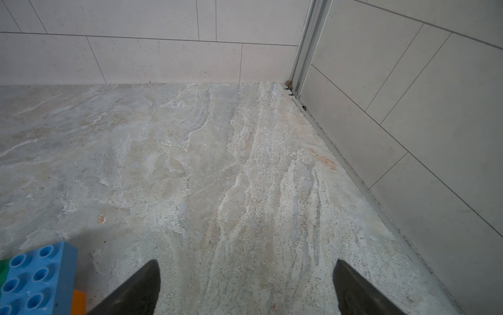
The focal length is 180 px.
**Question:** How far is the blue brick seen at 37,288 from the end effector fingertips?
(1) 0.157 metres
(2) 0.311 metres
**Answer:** (1) 0.157 metres

